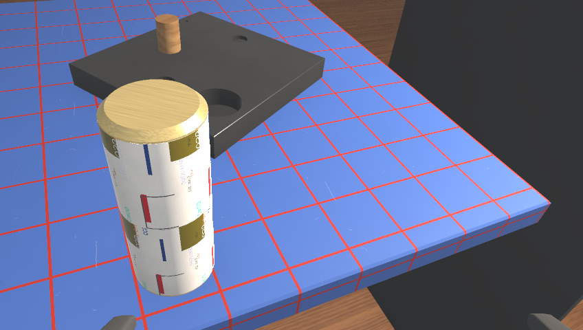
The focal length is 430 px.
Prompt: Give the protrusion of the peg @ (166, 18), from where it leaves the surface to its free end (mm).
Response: 35

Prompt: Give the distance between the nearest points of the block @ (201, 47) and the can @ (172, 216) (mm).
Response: 90

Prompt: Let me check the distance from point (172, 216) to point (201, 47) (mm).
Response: 314

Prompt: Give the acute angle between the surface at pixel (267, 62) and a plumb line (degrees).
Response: 90

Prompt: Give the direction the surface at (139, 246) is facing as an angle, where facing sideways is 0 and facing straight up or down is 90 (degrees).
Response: 0

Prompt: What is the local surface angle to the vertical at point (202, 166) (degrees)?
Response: 0

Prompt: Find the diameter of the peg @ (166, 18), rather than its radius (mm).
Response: 24

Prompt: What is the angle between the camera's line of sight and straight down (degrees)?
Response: 49

